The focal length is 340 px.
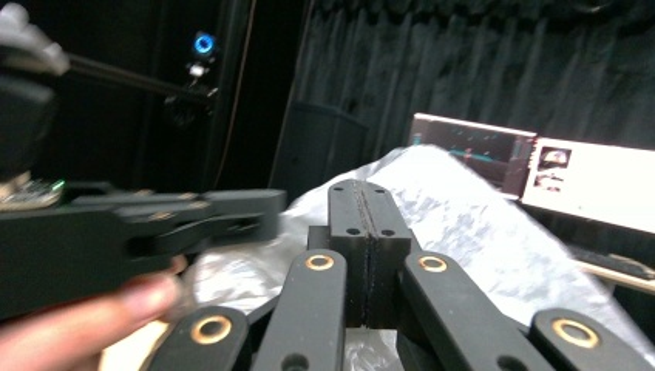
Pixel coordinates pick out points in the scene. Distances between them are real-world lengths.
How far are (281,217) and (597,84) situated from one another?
6.977ft

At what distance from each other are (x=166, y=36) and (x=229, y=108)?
0.37 metres

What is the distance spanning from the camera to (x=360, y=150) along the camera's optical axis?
2.09 meters

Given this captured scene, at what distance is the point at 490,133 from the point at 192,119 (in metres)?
1.43

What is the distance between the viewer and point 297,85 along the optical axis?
2387 mm

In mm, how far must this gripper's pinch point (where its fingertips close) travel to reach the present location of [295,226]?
74

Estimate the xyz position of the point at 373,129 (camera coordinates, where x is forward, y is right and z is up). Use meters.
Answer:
(2.179, 0.299, 0.364)

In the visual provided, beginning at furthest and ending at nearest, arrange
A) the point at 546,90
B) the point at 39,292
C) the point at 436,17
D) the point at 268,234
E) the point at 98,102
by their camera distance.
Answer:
the point at 436,17 → the point at 546,90 → the point at 98,102 → the point at 268,234 → the point at 39,292

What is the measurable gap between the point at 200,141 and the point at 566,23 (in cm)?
194.7

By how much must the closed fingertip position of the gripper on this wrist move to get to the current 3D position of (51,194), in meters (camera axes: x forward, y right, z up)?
(0.018, -0.116, 0.003)

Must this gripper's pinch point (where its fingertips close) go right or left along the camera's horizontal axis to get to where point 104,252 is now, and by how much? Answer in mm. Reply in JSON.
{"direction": "left", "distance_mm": 79}

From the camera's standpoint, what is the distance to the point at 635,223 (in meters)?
1.39

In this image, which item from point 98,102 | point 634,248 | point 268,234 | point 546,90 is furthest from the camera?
point 546,90

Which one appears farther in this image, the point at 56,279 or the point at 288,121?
the point at 288,121

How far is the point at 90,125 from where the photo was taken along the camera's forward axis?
3.784 feet

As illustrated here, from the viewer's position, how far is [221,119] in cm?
147.6

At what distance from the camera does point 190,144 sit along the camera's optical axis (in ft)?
4.93

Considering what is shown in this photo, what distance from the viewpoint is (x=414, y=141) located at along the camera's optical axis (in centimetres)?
182.4

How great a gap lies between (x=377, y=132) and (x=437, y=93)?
427 millimetres

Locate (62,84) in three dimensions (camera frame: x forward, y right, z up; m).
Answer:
(1.057, -0.839, 0.321)

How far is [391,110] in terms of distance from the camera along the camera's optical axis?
213.6 cm

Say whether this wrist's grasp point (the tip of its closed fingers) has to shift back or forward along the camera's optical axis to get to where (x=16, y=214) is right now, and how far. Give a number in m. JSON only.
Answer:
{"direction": "back", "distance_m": 0.018}

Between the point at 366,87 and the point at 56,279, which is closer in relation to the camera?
the point at 56,279

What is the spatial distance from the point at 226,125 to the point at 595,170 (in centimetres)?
165.8

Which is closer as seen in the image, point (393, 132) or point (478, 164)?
point (478, 164)

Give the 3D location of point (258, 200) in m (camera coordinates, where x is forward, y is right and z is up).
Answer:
(0.168, -0.034, -0.007)

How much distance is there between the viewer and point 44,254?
97 millimetres
